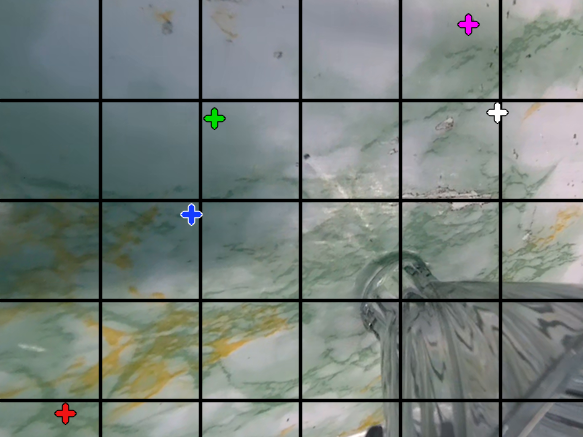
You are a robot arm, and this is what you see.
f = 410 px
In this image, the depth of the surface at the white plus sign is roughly 0.135 m.
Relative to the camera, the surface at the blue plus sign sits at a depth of 0.127 m.
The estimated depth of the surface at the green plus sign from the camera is 0.117 m.
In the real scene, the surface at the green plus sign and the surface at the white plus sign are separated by 0.094 m, point to point.
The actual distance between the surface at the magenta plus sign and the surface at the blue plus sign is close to 0.099 m.
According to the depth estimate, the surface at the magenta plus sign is 0.120 m from the camera.
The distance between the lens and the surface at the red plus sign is 0.143 m.
